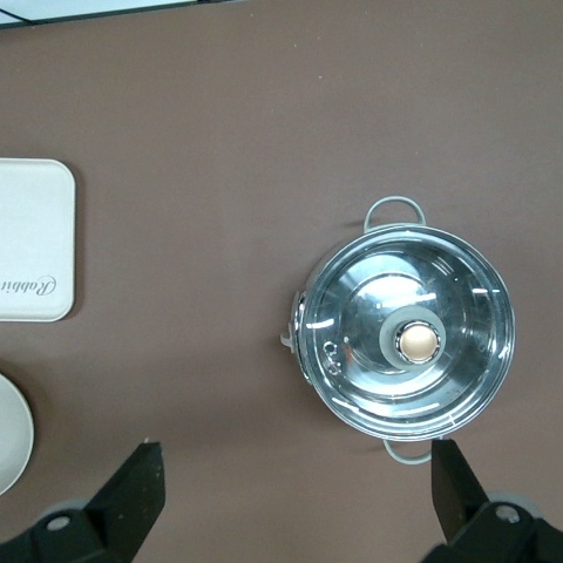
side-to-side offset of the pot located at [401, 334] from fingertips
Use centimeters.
Right by 8.8 cm.
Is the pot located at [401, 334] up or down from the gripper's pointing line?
Down.
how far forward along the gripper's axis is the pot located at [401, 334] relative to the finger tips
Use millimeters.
291 mm.
